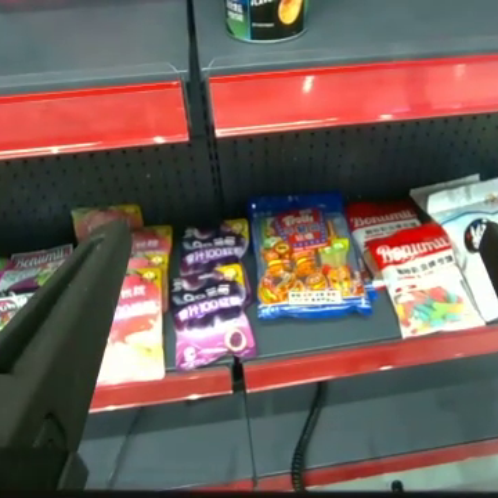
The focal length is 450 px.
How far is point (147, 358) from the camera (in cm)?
60.7
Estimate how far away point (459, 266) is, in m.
0.696
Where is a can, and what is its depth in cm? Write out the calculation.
Position in the image: (264, 21)
Edges: (226, 21), (305, 21)
Span in the image = 305 - 226 = 79 px
Real span ≈ 6.0 cm
Distance = focal length × real span / span in the image = 450 × 6.0 / 79 = 34.2 cm
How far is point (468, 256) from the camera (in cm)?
69.4
